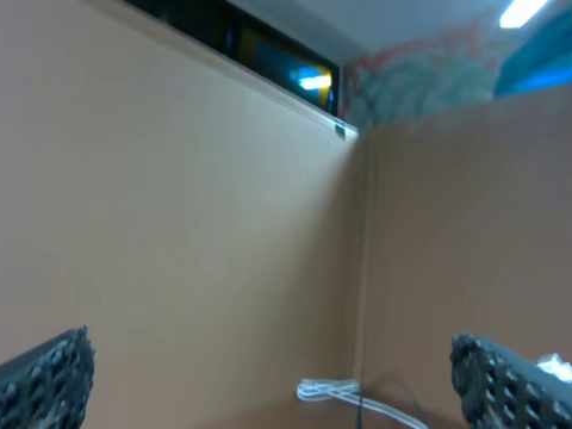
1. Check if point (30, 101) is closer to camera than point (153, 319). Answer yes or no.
Yes
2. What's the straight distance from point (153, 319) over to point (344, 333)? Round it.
~22 inches
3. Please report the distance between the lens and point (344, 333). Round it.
~41 inches
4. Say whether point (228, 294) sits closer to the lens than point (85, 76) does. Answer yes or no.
No
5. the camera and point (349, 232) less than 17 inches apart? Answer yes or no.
No
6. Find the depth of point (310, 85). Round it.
~57 inches
